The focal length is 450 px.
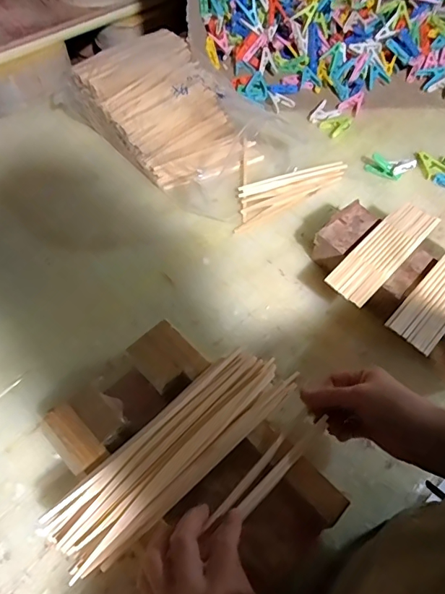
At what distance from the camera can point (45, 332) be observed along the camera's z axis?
0.578 meters

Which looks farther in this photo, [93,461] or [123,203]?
[123,203]

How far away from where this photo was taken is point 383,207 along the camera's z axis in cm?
68.6

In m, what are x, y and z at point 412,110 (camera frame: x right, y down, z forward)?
(0.349, -0.341, 0.820)

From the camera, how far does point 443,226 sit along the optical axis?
66.4 cm

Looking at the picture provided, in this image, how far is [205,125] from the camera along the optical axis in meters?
0.731

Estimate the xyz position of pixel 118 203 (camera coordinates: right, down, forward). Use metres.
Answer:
(-0.158, -0.143, 0.684)

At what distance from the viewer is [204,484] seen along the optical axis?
47.0 cm

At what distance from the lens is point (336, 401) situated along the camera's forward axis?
1.410ft

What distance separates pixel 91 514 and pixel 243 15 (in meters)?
0.862

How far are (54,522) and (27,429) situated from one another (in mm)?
142

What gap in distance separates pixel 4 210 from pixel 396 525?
0.650 m

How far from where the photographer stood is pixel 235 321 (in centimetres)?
58.1

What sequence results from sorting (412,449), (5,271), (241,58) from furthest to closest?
1. (241,58)
2. (5,271)
3. (412,449)

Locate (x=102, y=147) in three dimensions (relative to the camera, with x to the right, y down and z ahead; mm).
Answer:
(-203, -253, 754)

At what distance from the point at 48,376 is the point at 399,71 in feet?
2.684

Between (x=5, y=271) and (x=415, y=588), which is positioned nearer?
(x=415, y=588)

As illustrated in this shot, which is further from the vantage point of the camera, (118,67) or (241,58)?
(241,58)

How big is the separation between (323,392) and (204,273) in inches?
9.85

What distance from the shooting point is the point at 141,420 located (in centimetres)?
48.8

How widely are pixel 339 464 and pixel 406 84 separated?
716mm

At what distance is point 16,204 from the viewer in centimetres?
68.1

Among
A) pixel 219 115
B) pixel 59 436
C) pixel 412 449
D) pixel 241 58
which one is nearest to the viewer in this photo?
pixel 412 449
